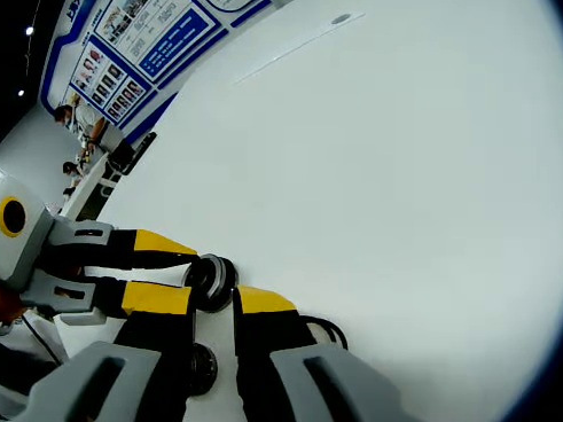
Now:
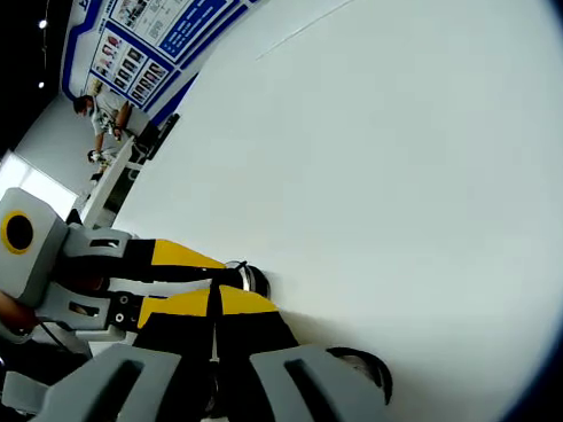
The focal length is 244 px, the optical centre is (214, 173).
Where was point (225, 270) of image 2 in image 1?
[197, 257]
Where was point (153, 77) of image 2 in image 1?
[130, 95]
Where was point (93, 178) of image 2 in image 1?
[65, 192]
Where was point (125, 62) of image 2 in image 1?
[104, 78]
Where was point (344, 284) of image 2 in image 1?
[303, 267]
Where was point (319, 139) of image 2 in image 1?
[283, 154]
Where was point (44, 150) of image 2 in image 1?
[18, 159]
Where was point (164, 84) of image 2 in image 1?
[141, 103]
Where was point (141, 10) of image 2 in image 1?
[125, 27]
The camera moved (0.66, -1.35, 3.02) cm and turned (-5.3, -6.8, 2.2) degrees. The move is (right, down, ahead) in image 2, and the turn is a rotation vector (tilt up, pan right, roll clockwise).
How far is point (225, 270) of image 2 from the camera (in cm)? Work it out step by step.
Same point in image 1: (197, 257)
Lens distortion: small
Without the rotation = (197, 257) rotated by (5.3, 6.8, -2.2) degrees = (229, 232)
Shift in y = 232 − 270 = -38 px
Pixels from centre = 232 − 173 = 59 px
Depth = (focal length × move down − pixels from centre × move ahead) ÷ shift = (244 × (-1.35) − 59 × 3.02) ÷ (-38) = (-329.4 − 178.18) ÷ (-38) = -507.58 ÷ (-38) = 13.4 cm
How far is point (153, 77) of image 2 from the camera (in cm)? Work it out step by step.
Same point in image 1: (130, 95)
Lens distortion: too large to triangulate
Estimated depth ≈ 298.5 cm
